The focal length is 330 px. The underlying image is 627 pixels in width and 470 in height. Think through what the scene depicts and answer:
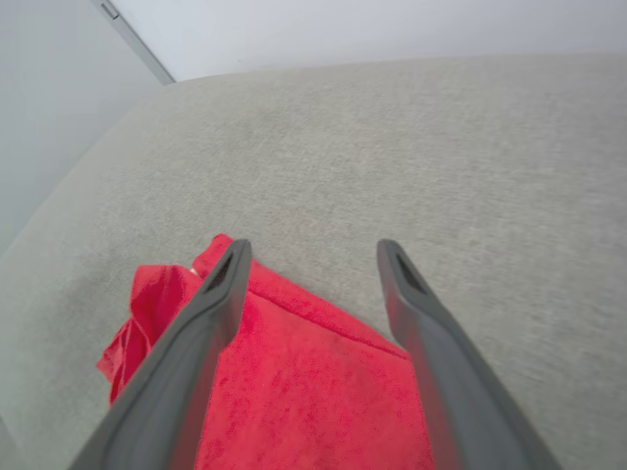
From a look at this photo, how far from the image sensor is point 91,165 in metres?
0.465

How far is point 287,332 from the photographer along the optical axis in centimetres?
18.6

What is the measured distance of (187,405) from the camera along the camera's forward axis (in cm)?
6.2

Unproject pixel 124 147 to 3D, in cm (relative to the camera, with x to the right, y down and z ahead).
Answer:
(-26.8, -12.4, 45.3)

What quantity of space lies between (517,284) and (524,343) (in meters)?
0.031

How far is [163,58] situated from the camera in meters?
0.795

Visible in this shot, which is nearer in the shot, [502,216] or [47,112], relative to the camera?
[502,216]

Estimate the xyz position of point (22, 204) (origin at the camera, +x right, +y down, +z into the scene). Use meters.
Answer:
(-0.599, -0.063, 0.642)

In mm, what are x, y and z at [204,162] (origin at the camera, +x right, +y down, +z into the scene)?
(-117, -78, 345)

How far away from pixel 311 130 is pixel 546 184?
7.74 inches

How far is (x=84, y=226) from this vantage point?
14.47 inches

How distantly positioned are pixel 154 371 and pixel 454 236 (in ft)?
0.586

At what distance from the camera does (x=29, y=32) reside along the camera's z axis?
595mm

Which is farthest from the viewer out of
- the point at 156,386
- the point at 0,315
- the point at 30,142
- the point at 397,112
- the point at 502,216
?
the point at 30,142

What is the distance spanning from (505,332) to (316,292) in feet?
0.347

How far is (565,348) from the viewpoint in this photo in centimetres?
14.8

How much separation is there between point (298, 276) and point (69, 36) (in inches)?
31.55

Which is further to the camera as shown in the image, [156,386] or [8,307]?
[8,307]

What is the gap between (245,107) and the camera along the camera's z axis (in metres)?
0.392

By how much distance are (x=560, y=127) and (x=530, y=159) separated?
38 millimetres

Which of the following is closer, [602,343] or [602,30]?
[602,343]

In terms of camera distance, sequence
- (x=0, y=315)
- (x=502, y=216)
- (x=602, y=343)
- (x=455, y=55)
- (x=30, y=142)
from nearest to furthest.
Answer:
(x=602, y=343)
(x=502, y=216)
(x=0, y=315)
(x=455, y=55)
(x=30, y=142)

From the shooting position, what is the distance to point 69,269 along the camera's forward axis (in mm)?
331
